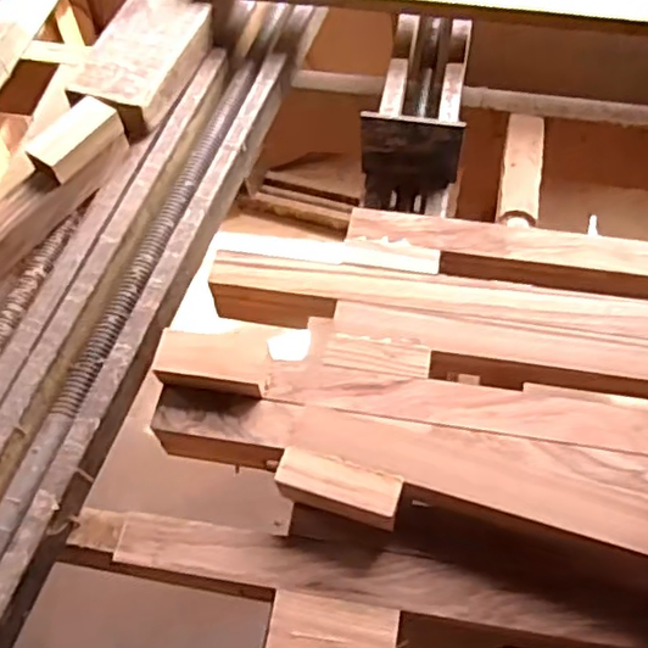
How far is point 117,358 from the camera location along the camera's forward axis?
2.463ft

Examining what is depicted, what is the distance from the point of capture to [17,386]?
0.748 m

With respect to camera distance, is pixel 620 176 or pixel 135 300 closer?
pixel 135 300

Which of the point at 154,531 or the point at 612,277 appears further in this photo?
the point at 612,277

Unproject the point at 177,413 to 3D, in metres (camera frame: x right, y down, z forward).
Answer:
(-0.135, 0.083, 0.661)

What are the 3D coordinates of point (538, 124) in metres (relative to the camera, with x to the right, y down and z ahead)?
(0.297, -0.275, 0.964)

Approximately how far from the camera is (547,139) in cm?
98.8

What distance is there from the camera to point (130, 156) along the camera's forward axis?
2.922ft

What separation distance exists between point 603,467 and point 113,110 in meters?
0.657

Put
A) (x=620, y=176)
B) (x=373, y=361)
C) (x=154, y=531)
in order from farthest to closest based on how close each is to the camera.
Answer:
(x=620, y=176) > (x=373, y=361) > (x=154, y=531)

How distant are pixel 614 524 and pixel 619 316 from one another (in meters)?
0.225

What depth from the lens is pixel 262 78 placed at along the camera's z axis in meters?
0.953

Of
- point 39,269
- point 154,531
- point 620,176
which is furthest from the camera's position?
point 620,176

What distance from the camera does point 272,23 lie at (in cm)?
104.0

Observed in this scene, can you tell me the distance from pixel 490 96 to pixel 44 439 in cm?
73.7

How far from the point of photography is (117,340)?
762 millimetres

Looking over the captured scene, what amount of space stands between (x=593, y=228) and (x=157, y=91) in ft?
4.003

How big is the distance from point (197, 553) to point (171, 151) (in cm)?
52.1

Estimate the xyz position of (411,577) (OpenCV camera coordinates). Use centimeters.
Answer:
(7.0, 20.3, 56.1)

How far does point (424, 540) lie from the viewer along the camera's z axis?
1.950 ft

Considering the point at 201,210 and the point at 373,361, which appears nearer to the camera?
the point at 373,361

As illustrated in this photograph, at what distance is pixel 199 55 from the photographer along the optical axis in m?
0.963

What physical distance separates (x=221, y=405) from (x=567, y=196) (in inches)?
62.18
